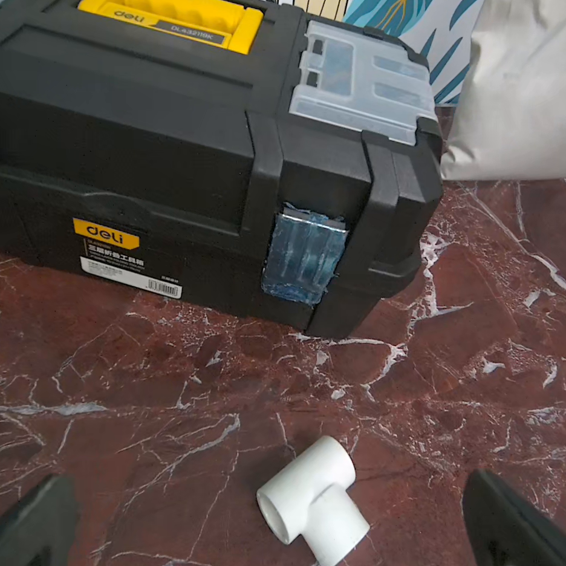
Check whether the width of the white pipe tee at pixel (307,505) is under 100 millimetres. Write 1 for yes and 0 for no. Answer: 1
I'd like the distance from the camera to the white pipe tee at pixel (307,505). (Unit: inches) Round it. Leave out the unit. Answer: 10
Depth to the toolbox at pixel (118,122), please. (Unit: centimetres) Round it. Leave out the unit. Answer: 23
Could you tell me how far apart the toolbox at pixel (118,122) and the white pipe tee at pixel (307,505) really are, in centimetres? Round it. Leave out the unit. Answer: 25
